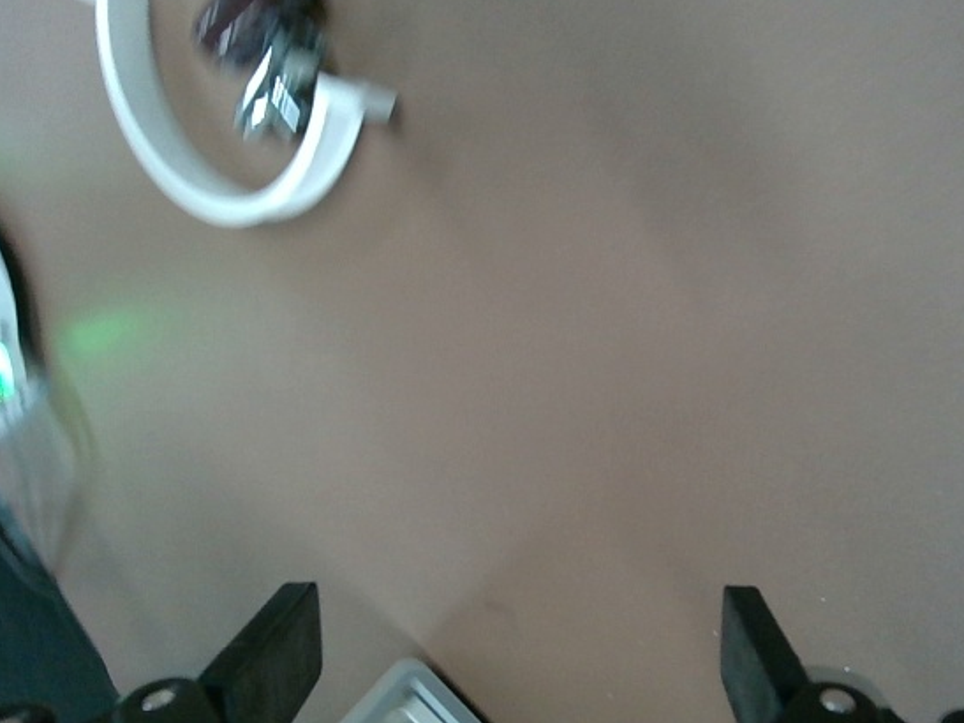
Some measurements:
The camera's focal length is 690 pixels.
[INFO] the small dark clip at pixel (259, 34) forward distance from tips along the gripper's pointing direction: 6.5 in
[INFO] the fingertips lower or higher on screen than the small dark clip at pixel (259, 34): Lower
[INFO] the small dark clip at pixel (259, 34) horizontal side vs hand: Left
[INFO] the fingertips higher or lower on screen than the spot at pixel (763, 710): Higher
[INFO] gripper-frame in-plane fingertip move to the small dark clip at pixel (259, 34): Left: 5.1 in; up: 7.9 in
